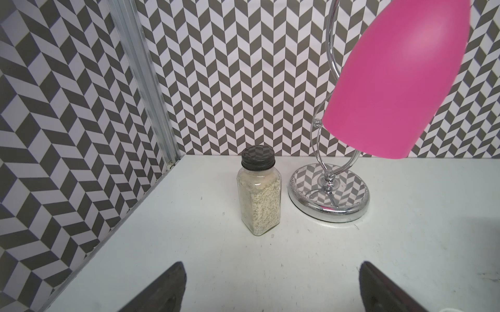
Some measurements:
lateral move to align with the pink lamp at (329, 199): 11 cm to the right
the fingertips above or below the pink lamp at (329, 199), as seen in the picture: below
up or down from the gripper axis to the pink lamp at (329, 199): down
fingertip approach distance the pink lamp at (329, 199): 17 cm
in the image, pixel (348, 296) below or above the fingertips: below
